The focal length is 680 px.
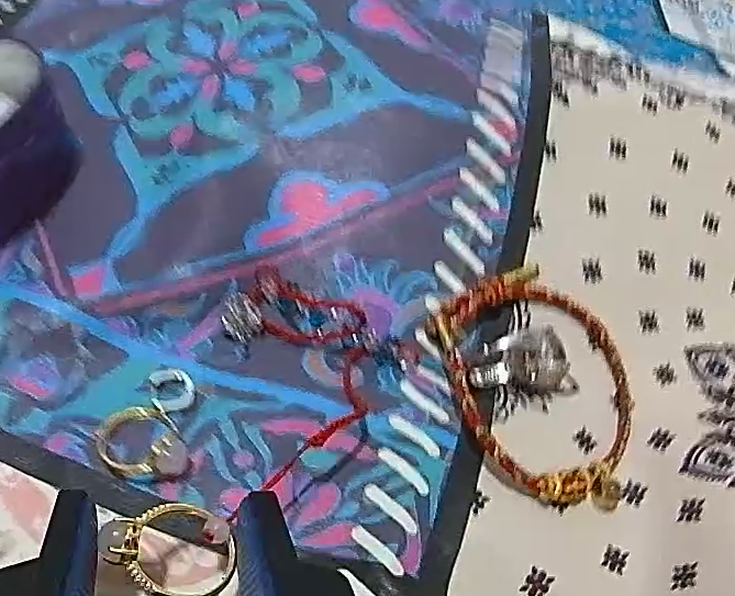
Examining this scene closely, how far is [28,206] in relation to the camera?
0.566 ft

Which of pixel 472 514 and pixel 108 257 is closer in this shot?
pixel 472 514

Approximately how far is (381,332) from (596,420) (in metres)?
0.06

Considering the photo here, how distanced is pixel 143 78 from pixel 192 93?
2.1cm

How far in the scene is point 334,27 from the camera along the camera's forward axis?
22.4cm

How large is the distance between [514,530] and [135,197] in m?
0.14

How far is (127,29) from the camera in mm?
226

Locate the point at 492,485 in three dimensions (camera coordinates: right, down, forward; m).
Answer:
(0.030, 0.041, 0.149)

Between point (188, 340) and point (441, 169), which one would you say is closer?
point (188, 340)

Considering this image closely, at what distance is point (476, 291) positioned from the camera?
183 mm

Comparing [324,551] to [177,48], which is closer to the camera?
[324,551]

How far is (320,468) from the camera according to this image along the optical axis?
0.477ft

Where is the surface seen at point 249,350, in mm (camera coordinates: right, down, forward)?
(-29, 13, 165)

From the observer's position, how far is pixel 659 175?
20.7cm

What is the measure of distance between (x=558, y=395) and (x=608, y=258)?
0.05 metres

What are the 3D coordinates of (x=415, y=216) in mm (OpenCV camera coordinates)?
(14, -23, 191)

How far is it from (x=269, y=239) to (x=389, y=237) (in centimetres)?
3.3

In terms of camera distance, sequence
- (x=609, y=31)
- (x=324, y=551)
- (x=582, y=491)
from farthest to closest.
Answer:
(x=609, y=31) > (x=582, y=491) > (x=324, y=551)

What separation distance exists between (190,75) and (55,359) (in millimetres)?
110

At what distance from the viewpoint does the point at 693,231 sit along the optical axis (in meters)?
0.20

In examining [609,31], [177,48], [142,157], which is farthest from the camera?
[609,31]

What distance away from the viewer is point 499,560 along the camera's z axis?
13.7 cm

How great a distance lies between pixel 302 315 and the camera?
17.3 cm
